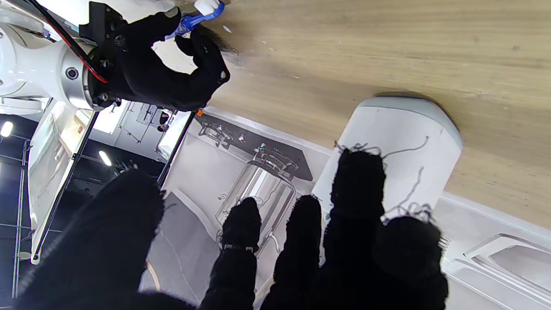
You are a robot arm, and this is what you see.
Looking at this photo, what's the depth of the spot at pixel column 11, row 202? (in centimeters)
It's 372.1 cm away.

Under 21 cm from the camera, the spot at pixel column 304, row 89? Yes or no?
no

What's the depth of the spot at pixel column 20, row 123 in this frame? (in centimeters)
Its depth is about 426.4 cm.

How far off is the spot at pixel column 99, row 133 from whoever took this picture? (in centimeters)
Approximately 468.7 cm.

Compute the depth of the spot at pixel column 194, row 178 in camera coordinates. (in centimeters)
104.8 cm, roughly.

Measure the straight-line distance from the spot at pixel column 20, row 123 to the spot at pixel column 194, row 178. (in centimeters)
Roughly 514.3 cm in a straight line.

